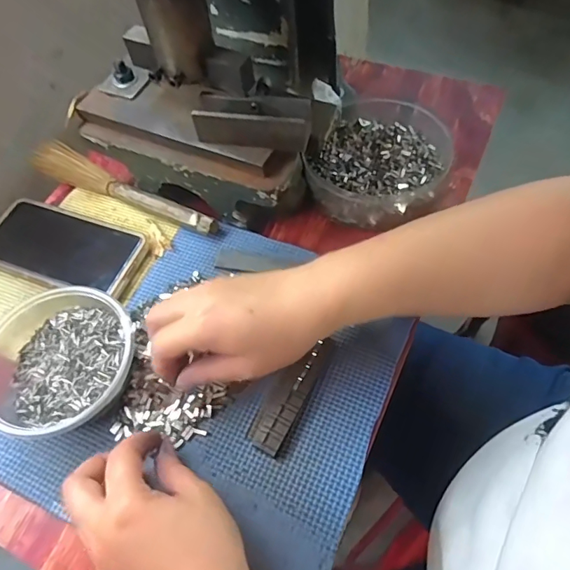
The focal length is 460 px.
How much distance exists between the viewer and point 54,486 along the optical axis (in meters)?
0.33

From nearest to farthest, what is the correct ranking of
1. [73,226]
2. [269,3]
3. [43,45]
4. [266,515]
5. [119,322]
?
[266,515] → [119,322] → [269,3] → [73,226] → [43,45]

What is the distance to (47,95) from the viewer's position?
0.58 m

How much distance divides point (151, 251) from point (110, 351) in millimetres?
117

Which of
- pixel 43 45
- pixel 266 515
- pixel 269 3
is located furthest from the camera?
pixel 43 45

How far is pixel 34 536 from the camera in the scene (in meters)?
0.32

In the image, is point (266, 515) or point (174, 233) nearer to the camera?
point (266, 515)

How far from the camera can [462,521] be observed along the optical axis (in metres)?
0.35

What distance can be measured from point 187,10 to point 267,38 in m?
0.12

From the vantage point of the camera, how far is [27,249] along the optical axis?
431 mm

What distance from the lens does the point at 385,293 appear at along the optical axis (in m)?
0.30

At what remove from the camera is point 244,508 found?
312 mm

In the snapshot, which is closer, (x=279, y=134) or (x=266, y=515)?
(x=266, y=515)

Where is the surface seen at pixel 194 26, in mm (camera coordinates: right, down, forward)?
(-65, -186, 343)

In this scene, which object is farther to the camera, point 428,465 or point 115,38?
point 115,38

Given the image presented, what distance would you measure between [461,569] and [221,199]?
350 mm

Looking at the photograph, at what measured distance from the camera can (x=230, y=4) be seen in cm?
42.1

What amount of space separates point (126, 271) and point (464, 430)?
0.37 metres

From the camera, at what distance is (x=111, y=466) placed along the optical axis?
27.3 cm

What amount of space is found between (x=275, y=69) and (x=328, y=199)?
0.13 metres

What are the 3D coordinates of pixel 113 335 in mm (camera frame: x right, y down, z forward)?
(-131, 39, 352)

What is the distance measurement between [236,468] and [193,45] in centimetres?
31.2

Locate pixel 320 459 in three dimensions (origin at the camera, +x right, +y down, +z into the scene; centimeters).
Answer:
(2.5, 12.6, 32.6)
